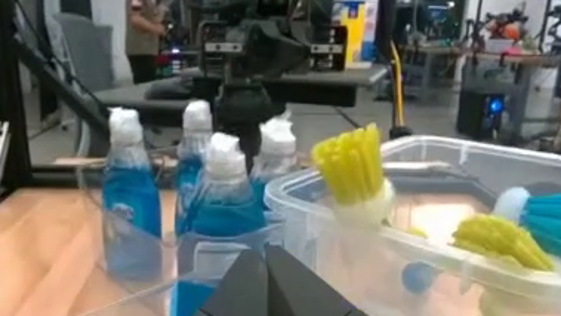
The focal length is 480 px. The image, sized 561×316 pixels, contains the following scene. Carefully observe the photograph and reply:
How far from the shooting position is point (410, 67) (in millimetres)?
6095

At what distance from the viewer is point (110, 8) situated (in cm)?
557.4

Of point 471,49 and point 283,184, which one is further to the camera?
point 471,49

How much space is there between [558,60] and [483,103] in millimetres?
677

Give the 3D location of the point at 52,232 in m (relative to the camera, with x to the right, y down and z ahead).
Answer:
(-0.291, 0.094, 0.578)

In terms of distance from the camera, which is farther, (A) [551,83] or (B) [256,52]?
(A) [551,83]

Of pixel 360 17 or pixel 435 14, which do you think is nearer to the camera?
pixel 360 17

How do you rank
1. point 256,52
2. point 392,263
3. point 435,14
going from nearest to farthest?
1. point 392,263
2. point 256,52
3. point 435,14

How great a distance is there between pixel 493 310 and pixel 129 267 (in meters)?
0.349

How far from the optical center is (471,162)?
1.541 ft

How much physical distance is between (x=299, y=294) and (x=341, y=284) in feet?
0.699

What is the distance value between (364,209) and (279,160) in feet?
0.615

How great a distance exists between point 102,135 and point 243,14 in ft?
0.973

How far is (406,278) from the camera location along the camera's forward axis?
0.256 meters

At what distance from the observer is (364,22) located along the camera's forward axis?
123.5cm

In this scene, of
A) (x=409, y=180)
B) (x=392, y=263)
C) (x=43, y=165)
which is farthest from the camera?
(x=43, y=165)

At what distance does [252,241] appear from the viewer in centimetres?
36.8

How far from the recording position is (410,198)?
0.479 metres

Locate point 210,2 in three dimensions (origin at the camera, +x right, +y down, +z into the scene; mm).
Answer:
(-86, -187, 587)

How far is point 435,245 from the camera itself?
241 mm

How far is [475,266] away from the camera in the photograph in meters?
0.225

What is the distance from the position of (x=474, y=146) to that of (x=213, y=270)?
0.877ft

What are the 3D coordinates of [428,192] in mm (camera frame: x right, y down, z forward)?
(139, 33, 479)
